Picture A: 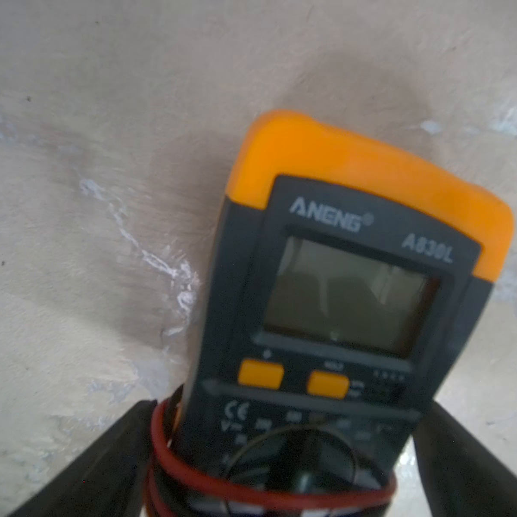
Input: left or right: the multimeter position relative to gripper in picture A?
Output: right
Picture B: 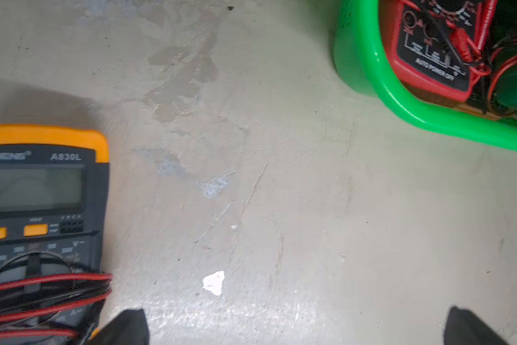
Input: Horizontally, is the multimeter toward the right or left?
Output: left
